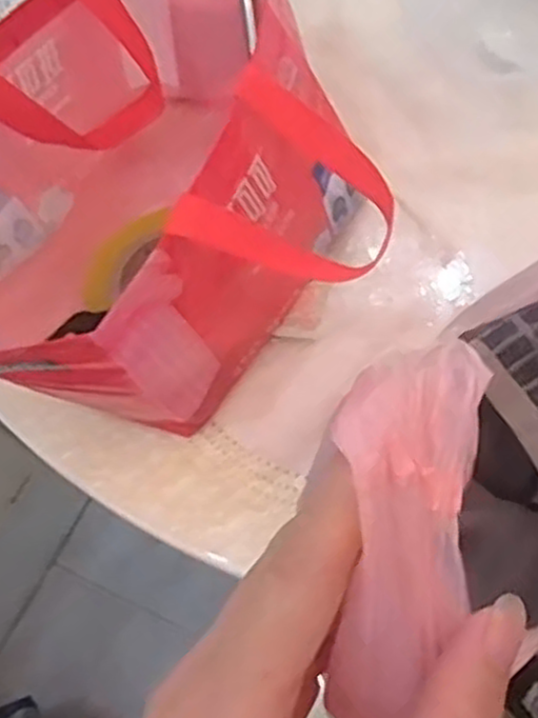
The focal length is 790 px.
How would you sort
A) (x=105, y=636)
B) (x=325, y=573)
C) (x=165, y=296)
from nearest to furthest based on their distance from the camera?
(x=325, y=573), (x=165, y=296), (x=105, y=636)

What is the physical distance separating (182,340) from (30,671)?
1086 mm

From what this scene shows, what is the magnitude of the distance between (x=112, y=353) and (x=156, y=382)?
2.22 inches

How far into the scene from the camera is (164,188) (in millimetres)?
744

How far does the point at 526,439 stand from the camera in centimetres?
43.1

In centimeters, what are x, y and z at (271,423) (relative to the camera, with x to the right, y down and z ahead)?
(0.4, 4.7, 58.6)

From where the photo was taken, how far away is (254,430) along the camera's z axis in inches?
23.08

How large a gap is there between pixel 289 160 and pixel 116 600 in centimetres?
112.1

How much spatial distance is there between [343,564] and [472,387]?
0.163ft

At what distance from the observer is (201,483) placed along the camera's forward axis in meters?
0.58

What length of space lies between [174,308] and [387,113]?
0.972ft

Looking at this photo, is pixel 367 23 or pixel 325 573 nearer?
pixel 325 573

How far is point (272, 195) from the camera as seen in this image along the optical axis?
0.53 m

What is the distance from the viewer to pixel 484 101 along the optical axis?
2.134 ft

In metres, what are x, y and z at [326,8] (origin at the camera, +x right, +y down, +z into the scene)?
(0.057, -0.328, 0.741)

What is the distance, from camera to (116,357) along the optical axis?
1.526 feet

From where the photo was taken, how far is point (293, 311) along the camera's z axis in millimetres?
612

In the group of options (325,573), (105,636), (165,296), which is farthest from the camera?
(105,636)

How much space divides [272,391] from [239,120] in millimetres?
198

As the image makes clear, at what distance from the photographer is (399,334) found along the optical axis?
23.37 inches

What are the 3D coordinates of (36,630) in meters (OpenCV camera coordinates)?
(-0.372, 0.449, 1.417)

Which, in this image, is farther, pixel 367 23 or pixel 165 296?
pixel 367 23
